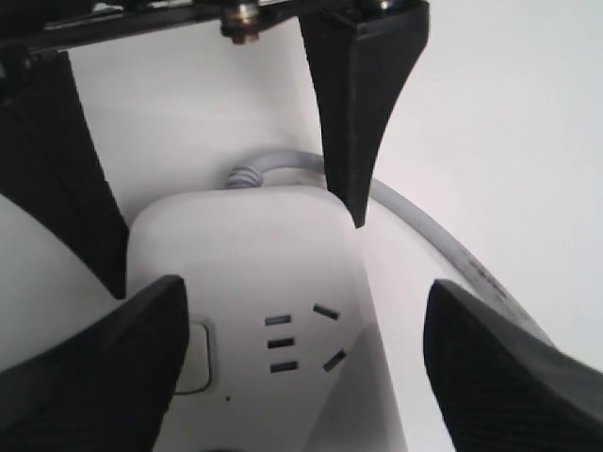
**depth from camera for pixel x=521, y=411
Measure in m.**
0.074 m

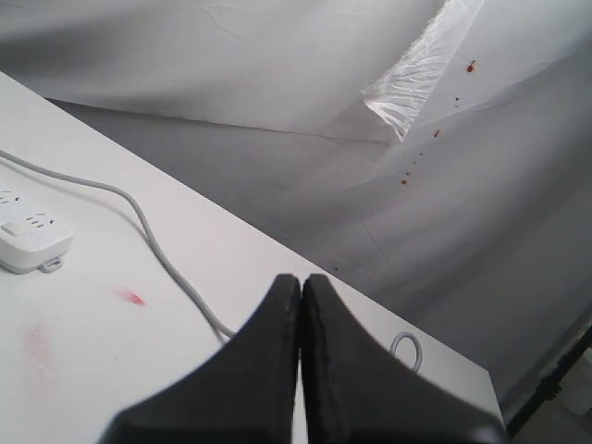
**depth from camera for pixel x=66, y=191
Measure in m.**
0.556 m

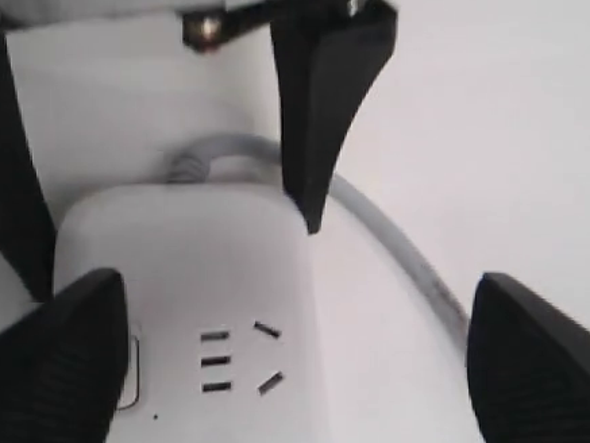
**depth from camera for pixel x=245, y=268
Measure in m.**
0.193 m

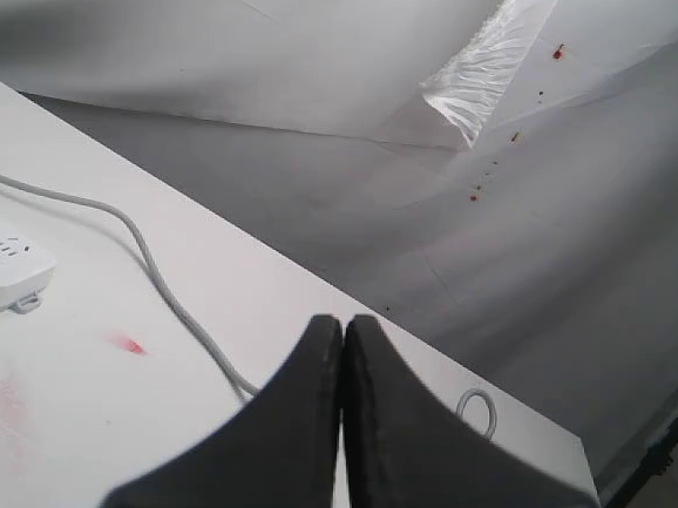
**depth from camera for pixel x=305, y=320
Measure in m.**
0.628 m

